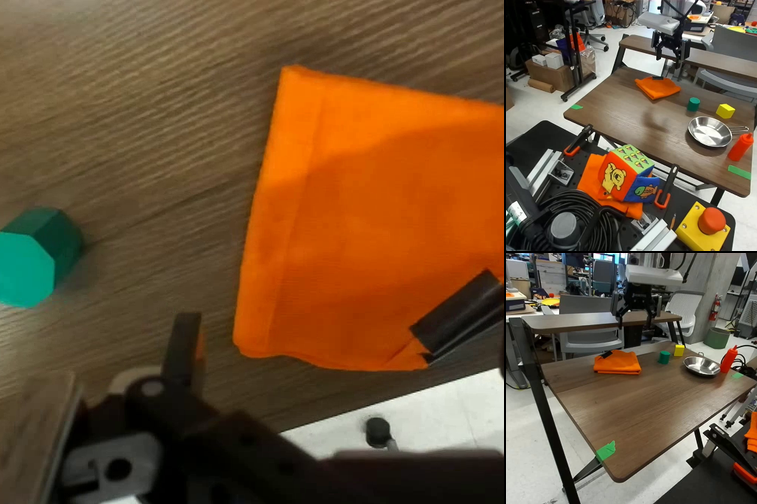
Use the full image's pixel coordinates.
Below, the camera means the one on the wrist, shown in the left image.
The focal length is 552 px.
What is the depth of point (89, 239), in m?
0.306
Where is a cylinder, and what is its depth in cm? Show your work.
Pixel: (24, 264)
Endpoints: (4, 227), (56, 288)
Size in the image = √((56 - 4)² + (288 - 227)²) = 80 px
Real size ≈ 3.6 cm
Distance from the camera = focal length × real size / size in the image = 552 × 3.6 / 80 = 24.8 cm
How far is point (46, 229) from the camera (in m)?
0.270
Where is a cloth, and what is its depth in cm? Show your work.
Pixel: (399, 226)
Endpoints: (394, 370), (447, 96)
Size in the image = √((447 - 394)² + (370 - 96)²) = 279 px
Real size ≈ 15.7 cm
Distance from the camera = focal length × real size / size in the image = 552 × 15.7 / 279 = 31.1 cm
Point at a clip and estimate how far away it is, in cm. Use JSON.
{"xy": [463, 312], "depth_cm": 30.9}
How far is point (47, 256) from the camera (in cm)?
25.7
